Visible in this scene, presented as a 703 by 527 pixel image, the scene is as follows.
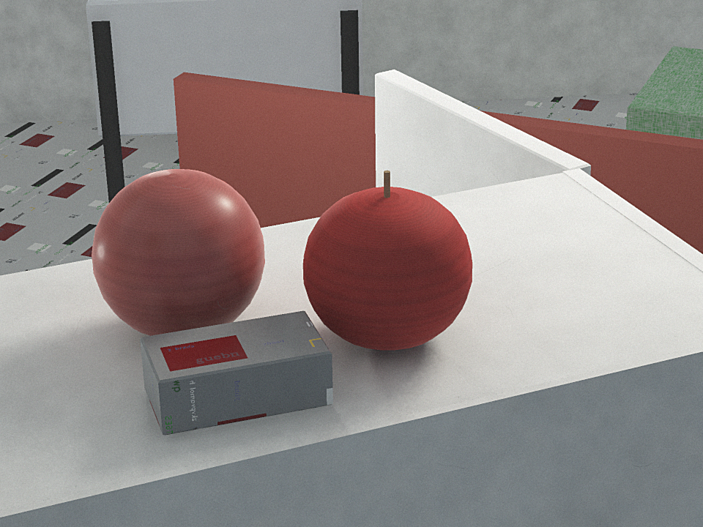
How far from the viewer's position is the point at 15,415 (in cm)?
54.2

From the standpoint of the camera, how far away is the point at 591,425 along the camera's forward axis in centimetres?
56.9

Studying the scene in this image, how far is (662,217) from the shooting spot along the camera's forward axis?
4.040 feet

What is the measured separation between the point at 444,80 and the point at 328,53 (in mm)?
1962

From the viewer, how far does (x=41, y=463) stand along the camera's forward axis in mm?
514

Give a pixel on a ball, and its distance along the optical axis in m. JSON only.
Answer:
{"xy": [178, 252], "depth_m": 0.549}

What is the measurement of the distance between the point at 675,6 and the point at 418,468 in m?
3.882

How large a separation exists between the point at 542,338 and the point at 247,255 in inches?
4.74

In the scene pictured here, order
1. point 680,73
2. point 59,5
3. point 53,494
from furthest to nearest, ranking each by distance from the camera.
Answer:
point 59,5 > point 680,73 > point 53,494

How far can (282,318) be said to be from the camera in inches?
21.94

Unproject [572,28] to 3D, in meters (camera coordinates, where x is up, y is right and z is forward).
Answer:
(0.665, 0.623, 4.237)

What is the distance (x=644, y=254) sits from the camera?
65.2 centimetres

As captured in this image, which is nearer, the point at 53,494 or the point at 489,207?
the point at 53,494

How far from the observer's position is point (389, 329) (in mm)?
554

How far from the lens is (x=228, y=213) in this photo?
22.12 inches

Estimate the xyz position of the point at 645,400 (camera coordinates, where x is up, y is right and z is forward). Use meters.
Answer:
(-0.052, 0.113, 0.574)

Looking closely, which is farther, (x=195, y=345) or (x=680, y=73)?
(x=680, y=73)

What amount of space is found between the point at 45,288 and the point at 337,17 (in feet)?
5.687
